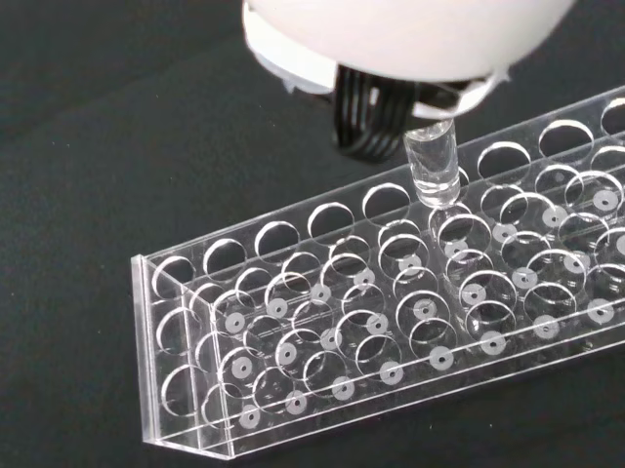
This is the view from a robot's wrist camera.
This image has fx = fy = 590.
How far is the point at <445, 384> from the point at <579, 321>? [centimeters] Spell it out.
Seven centimetres.
The point at <579, 321> further away than the point at <51, 444>?
No.
For this image, is the camera closer to the point at <256, 105> or not, when compared with the point at <312, 214>?
No.
For this image, determine the depth of the point at <445, 384>. [centimeters] Spell it out.
Twenty-seven centimetres.
Need depth of the point at <242, 117> from the camera. [centimeters] Spell it out.
Thirty-seven centimetres.
depth from camera for the point at <124, 315>
[centimeters] Spell it out.
Thirty-four centimetres.
how far the point at <312, 214> from the point at <256, 105>
[centimeters] Spell it out.
Fourteen centimetres.
